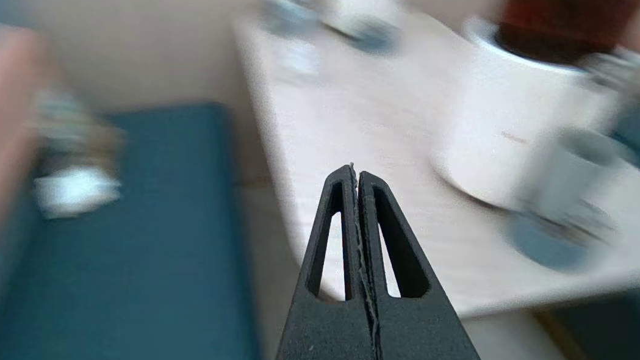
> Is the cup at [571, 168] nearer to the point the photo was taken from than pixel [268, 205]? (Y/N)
Y
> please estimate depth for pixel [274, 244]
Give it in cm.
Its depth is about 155.4 cm.
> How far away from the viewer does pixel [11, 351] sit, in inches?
Around 29.0 in.
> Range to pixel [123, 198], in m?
1.074 m from the camera.
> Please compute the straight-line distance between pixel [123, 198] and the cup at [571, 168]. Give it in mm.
About 1033 mm apart.
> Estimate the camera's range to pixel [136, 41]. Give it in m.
Estimated at 1.372 m.
